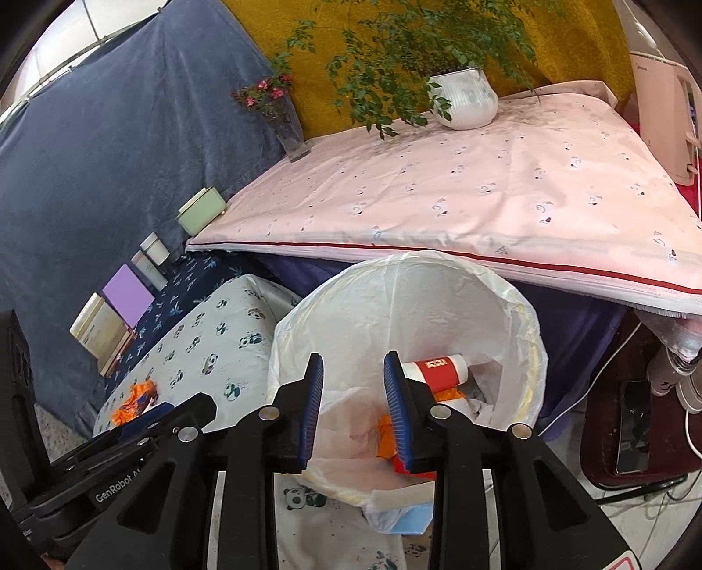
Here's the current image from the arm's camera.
Measured from the camera, the point at (353, 230) is 340 mm away.
Measured point to point, the point at (351, 378) and the point at (177, 171) are 1075 mm apart.
The range from the camera to the point at (177, 171) is 860 mm.
